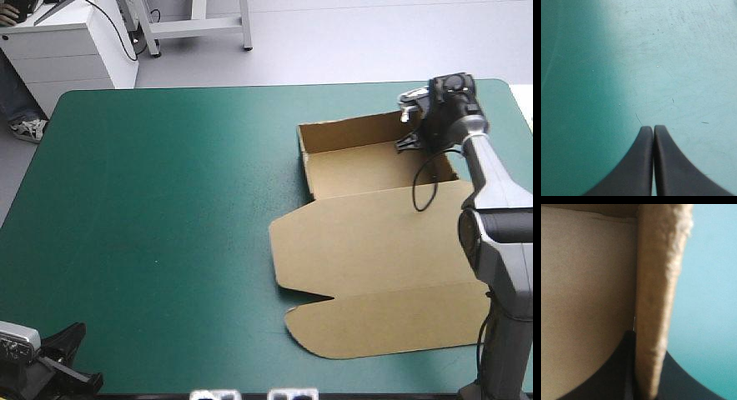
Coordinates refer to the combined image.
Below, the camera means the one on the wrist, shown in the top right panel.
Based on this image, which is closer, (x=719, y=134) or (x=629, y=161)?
(x=629, y=161)

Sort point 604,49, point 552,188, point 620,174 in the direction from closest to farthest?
point 620,174
point 552,188
point 604,49

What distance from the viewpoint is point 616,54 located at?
1.062ft

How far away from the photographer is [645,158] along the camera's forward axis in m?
0.084

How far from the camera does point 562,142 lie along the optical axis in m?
0.256

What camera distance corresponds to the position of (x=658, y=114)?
0.902ft

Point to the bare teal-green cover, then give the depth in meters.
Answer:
(688, 56), 0.325 meters

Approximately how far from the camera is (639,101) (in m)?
0.284

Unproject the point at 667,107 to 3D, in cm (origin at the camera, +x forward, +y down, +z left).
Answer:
(28.0, 1.2, -3.7)

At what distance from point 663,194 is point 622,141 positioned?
19.6 cm

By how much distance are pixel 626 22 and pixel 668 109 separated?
0.174m

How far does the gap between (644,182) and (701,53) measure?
291mm

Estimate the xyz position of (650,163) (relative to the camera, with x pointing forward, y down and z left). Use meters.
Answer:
(0.090, 0.026, -0.005)

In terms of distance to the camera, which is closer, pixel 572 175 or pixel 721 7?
pixel 572 175

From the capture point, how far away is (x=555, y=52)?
1.062 feet

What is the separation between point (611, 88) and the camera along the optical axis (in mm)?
294

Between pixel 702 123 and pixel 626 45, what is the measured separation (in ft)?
0.533

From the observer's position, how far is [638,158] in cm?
8.5
